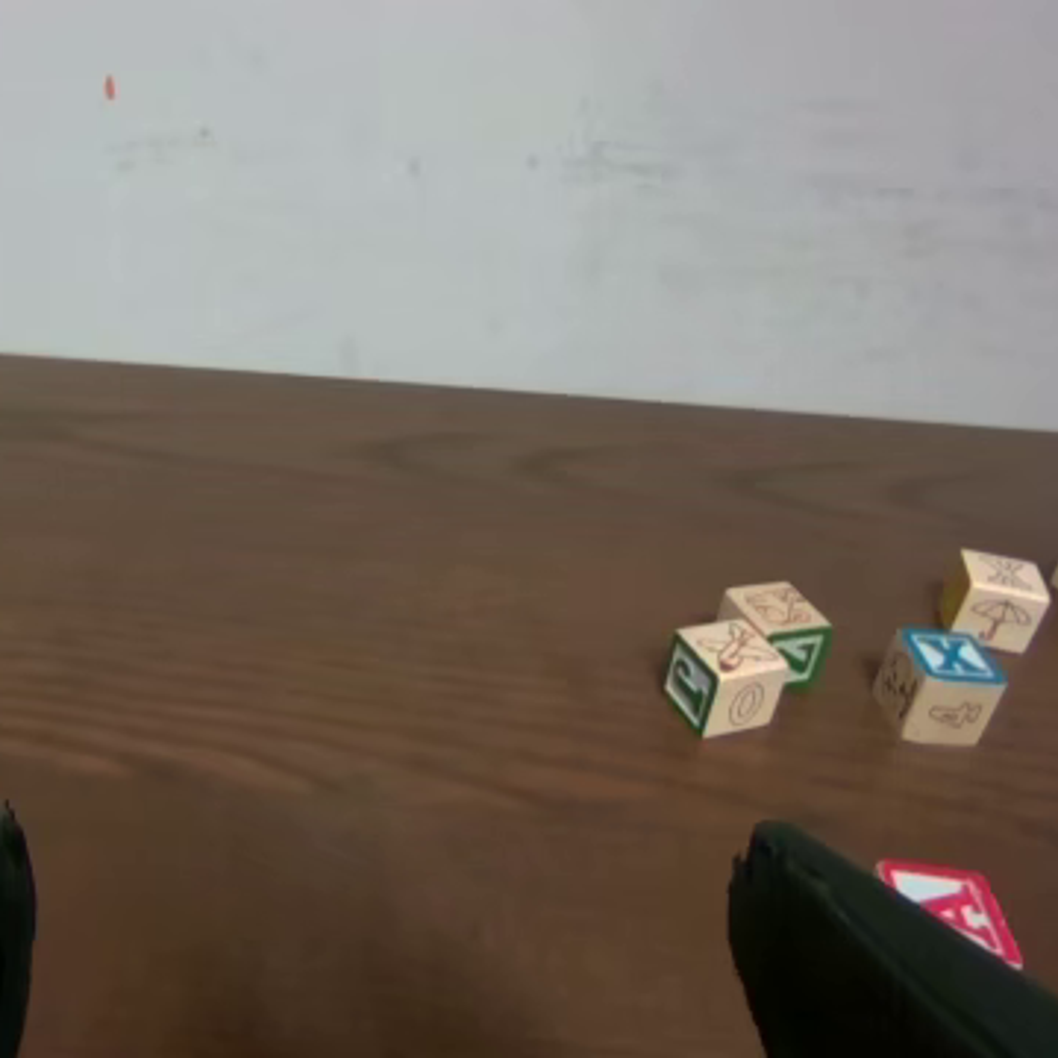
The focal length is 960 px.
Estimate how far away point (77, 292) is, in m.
0.60
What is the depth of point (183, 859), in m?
0.29
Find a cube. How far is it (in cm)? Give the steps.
Position in the image: (938, 677)
Endpoints: (933, 740), (944, 632)
Size in the image = sqrt((944 - 933)**2 + (740 - 632)**2) = 109 px
Actual size ~ 4.0 cm
Depth = focal length * actual size / size in the image = 960 * 4.0 / 109 = 35.2 cm
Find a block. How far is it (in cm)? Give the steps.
Position in the image: (774, 606)
Endpoints: (744, 587), (821, 668)
Size in the image = sqrt((821 - 744)**2 + (668 - 587)**2) = 112 px
Actual size ~ 4.2 cm
Depth = focal length * actual size / size in the image = 960 * 4.2 / 112 = 36.0 cm
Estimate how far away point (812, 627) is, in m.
0.36
